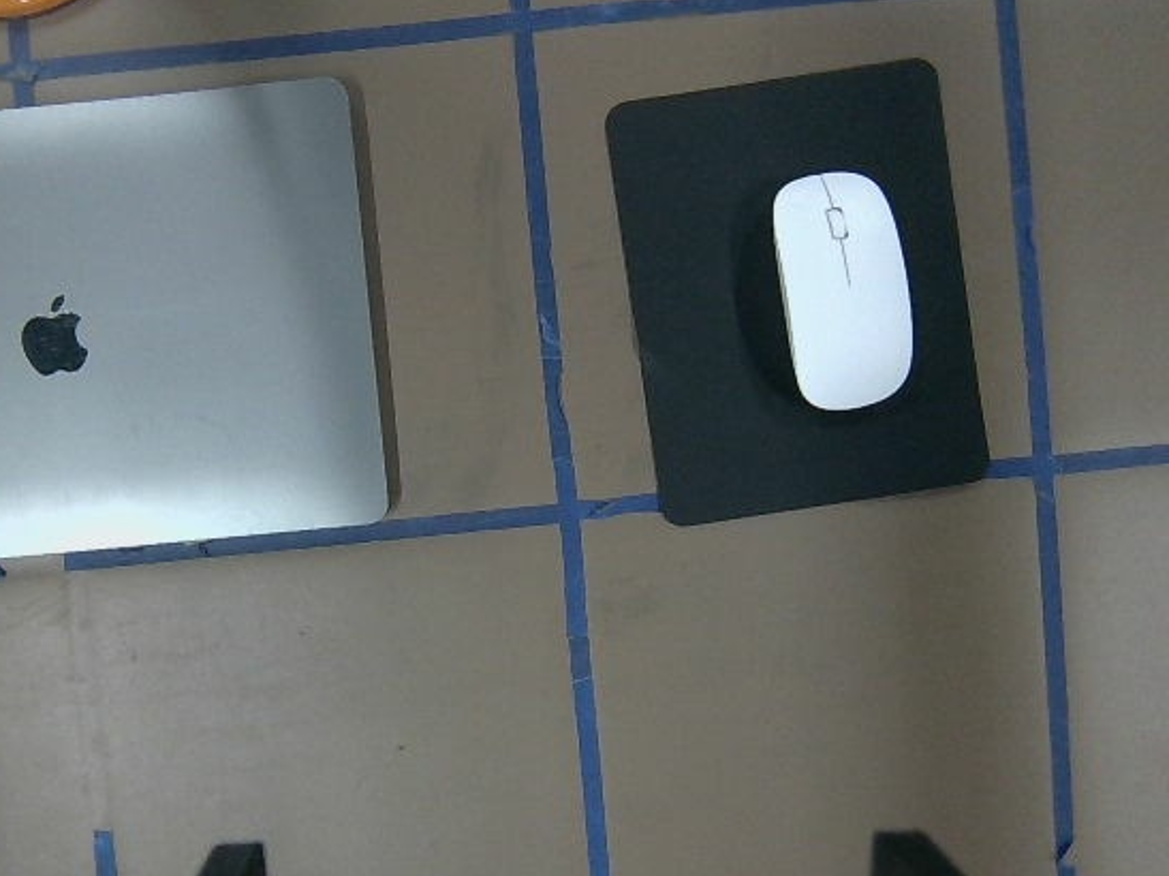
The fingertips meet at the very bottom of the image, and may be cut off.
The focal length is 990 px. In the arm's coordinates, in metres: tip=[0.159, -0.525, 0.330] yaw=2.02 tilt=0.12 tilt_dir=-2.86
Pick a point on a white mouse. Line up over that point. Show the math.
White mouse: at (838, 251)
Where the gripper would land: (508, 633)
Offset right in the image ≈ 0.155 m
Offset up in the image ≈ 0.176 m
Image right, in the arm's axes = (cos(yaw), sin(yaw)) = (cos(2.02), sin(2.02)) = (-0.434, 0.901)
Image up, in the arm's axes = (-sin(yaw), cos(yaw)) = (-0.901, -0.434)
Move = offset right × image right + offset up × image up = 0.155 × (-0.434, 0.901) + 0.176 × (-0.901, -0.434) = (-0.226, 0.063) m
Goal = tip + move = (0.159, -0.525) + (-0.226, 0.063) = (-0.067, -0.462) m
Distance to move = √((-0.226)² + 0.063²) = 0.235 m
Already lined up (within 0.02 m)? 0.235 ≥ 0.02, so no
